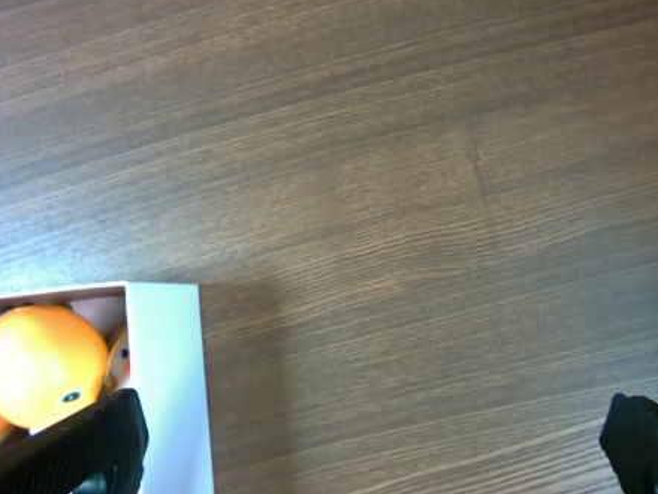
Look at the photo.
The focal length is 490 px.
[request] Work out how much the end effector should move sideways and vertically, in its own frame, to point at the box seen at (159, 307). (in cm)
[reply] 13.1cm left, 8.0cm down
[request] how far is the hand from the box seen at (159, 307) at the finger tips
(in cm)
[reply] 22.2cm
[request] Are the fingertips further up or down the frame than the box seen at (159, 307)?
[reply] down
